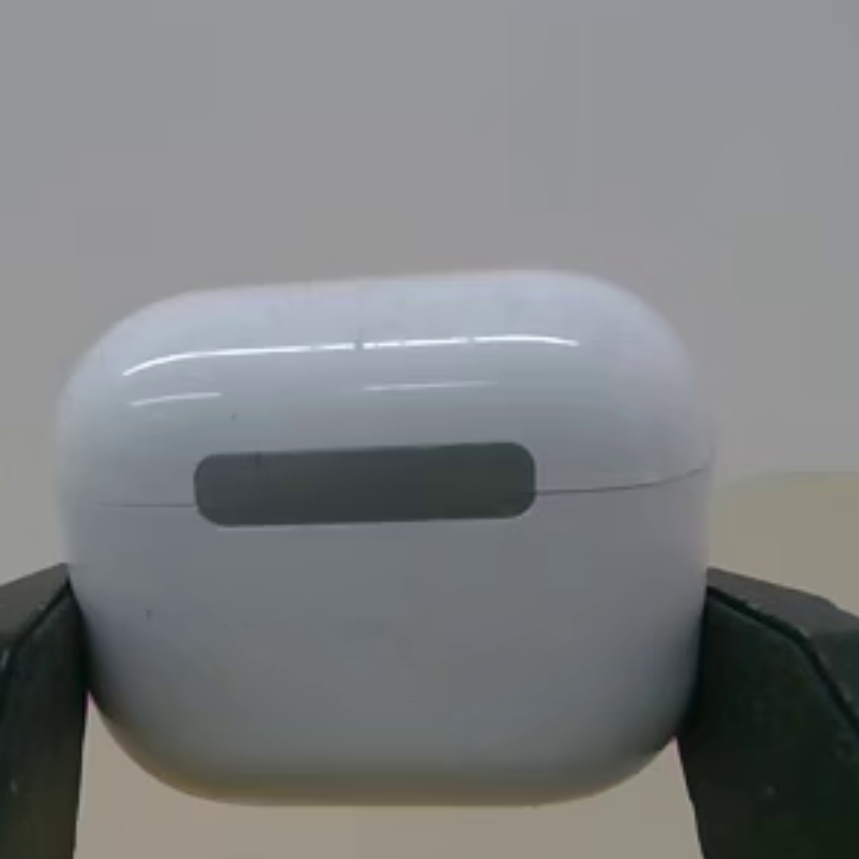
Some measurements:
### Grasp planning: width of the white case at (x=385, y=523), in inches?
1.8

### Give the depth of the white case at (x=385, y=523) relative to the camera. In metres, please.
0.083

